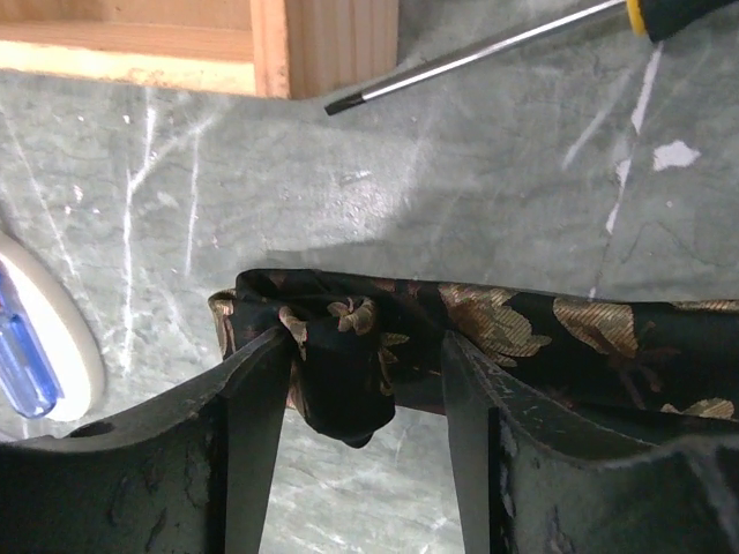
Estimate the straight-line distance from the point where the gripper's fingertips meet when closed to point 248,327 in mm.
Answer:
39

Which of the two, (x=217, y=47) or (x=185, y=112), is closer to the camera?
(x=217, y=47)

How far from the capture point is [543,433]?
7.4 centimetres

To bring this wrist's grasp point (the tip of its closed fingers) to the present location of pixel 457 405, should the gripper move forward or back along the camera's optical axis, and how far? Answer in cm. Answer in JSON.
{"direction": "back", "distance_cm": 3.0}

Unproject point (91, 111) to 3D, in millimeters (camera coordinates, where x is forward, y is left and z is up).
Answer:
(177, 97, 58)

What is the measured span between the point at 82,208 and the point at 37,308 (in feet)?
0.225

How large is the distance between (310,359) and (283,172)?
57mm

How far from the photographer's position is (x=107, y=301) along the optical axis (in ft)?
0.749

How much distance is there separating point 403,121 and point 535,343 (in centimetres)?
6.7

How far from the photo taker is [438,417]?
0.173m

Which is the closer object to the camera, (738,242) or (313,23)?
(313,23)

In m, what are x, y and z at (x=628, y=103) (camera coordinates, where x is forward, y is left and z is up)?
(0.105, -0.056, 0.038)

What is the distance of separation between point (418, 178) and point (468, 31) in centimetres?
3.8

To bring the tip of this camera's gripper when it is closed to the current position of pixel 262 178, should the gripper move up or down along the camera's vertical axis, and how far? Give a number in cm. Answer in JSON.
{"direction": "up", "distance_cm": 4.9}

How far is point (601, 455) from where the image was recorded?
0.199ft

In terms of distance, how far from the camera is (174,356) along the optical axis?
226mm

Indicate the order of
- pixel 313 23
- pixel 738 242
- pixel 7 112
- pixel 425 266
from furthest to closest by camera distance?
pixel 7 112
pixel 425 266
pixel 738 242
pixel 313 23

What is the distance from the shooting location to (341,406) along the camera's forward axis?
5.58 inches

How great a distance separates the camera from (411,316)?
14.7cm

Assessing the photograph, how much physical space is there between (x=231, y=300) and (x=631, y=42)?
0.137 meters

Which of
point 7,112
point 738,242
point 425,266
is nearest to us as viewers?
point 738,242

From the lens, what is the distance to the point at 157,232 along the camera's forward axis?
19.2 cm

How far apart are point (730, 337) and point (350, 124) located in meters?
0.105

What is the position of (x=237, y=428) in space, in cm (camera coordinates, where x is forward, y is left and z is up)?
(9.7, 2.6, -3.0)

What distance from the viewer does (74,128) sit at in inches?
7.27

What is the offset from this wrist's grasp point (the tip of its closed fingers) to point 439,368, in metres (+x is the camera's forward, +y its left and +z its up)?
(0.002, -0.023, -0.010)

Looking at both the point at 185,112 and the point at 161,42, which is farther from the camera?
the point at 185,112
